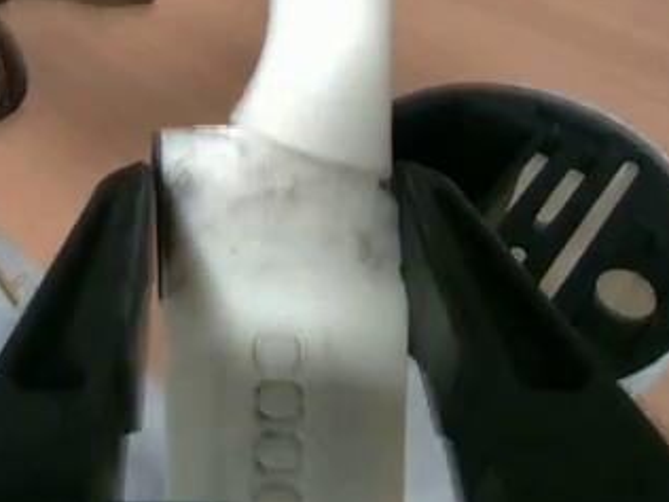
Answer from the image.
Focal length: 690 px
**Question:** What's the camera's distance to the spot at (x=579, y=240), in millimetres? Leave out the unit.
**Answer:** 281

**Question:** Of the spot at (x=517, y=217) and the spot at (x=657, y=106), which has the smaller depth?
**Answer:** spot at (x=517, y=217)

**Question:** What is the depth value of the spot at (x=536, y=210), in millimetres? Leave out the unit.
**Answer:** 290

**Question:** Check whether the distance from the camera to the spot at (x=644, y=251) exceeds 200 millimeters. (Y/N)
**Answer:** Y.

**Question:** Depth reading at the spot at (x=479, y=151), in millimetres? Leave out the unit.
**Answer:** 304

**Question:** How much distance lies between the spot at (x=657, y=106) and the spot at (x=644, y=251), point to point, in millimetres? Leave out the unit.
**Answer:** 410

**Question:** Please estimate how far the spot at (x=536, y=210) lies from the spot at (x=479, y=151). Use millimetres. Leave out the unit.
**Answer:** 35

